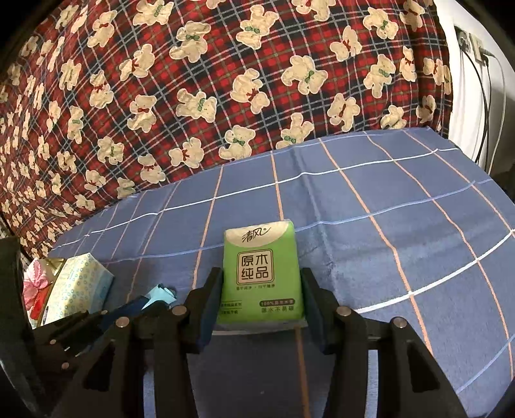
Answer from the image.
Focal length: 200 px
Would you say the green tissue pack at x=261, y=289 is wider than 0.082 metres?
nope
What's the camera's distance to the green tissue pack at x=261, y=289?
10.3 centimetres
